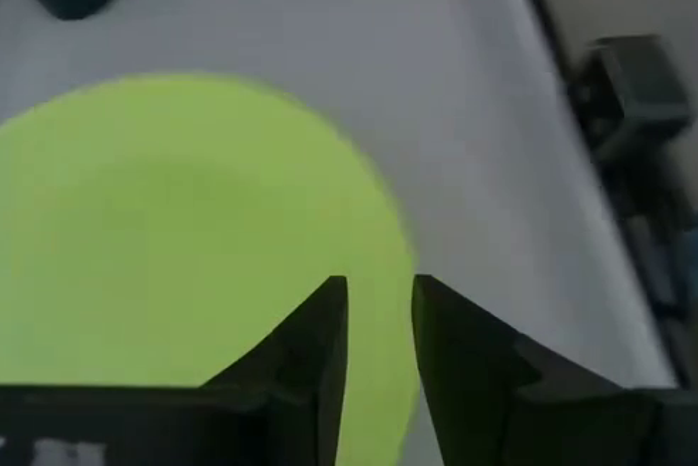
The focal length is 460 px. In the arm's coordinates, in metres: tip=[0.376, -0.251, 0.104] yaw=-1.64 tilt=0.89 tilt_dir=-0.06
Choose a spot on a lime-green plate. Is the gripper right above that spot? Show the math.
Lime-green plate: pixel (112, 243)
Spot straight below the gripper: (360, 387)
Offset right in the image ≈ -0.124 m
Offset up in the image ≈ 0.069 m
Image right, in the arm's axes = (cos(yaw), sin(yaw)) = (cos(-1.64), sin(-1.64)) = (-0.069, -0.998)
Image up, in the arm's axes = (-sin(yaw), cos(yaw)) = (0.998, -0.069)
Move = offset right * image right + offset up * image up = -0.124 * (-0.069, -0.998) + 0.069 * (0.998, -0.069) = (0.077, 0.119) m
New position = tip + move = (0.376, -0.251) + (0.077, 0.119) = (0.453, -0.132) m
Length of the move = sqrt(0.077^2 + 0.119^2) = 0.142 m
Lined up (within 0.02 m)? 0.142 >= 0.02, so no
